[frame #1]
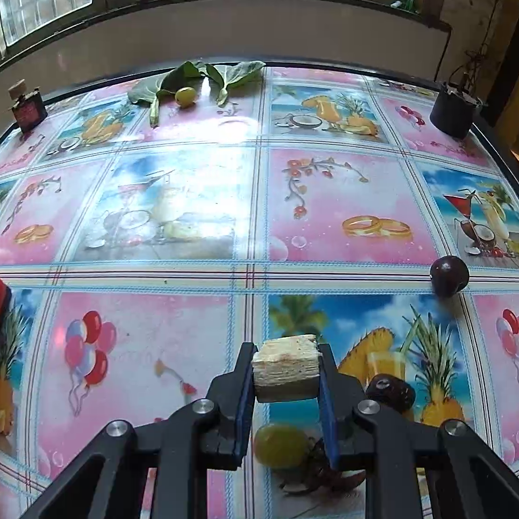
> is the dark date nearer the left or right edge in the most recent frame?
right
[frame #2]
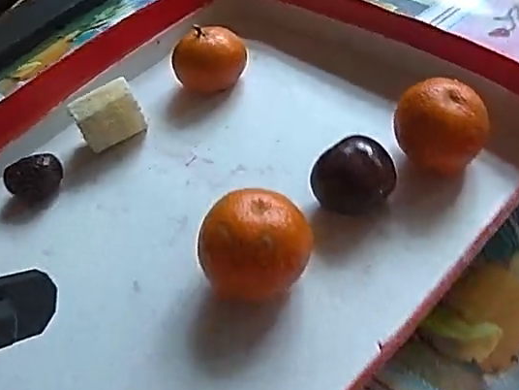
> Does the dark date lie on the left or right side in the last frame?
left
